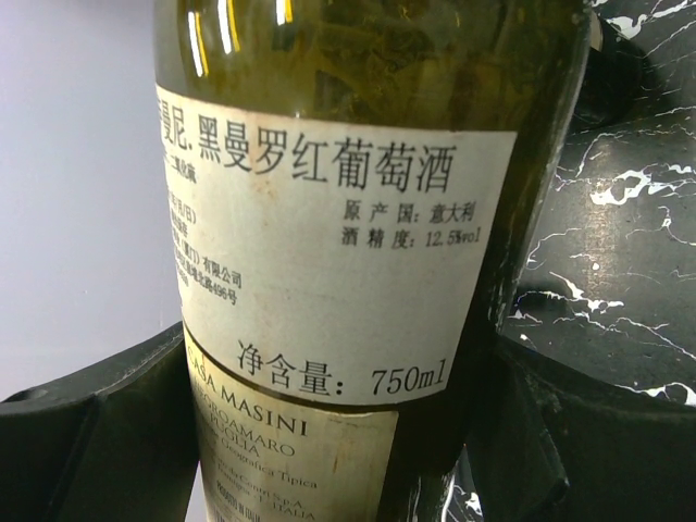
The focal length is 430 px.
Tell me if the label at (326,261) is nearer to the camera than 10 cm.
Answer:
Yes
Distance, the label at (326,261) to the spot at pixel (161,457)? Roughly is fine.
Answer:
7 cm
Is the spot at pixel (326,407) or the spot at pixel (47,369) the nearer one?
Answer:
The spot at pixel (326,407)
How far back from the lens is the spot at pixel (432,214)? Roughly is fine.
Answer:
6 cm
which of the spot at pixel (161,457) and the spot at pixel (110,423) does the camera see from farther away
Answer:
The spot at pixel (161,457)
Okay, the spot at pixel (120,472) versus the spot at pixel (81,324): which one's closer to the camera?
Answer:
The spot at pixel (120,472)
